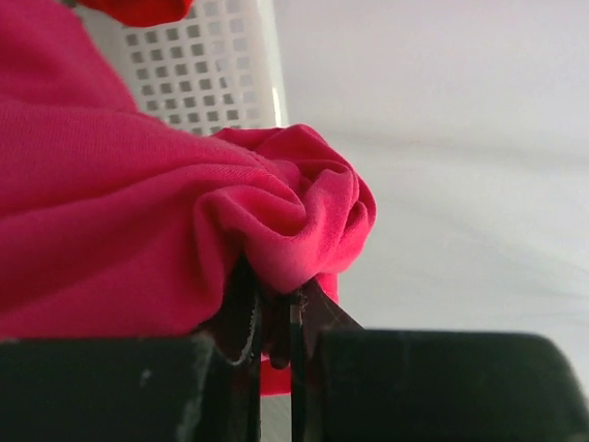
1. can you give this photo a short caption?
gripper holding bunched pinkish-red cloth
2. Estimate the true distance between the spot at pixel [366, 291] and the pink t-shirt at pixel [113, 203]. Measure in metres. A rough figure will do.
0.49m.
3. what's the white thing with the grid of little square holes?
it looks like part of a white plastic basket.
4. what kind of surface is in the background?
it's a plain, smooth white or light grey surface.
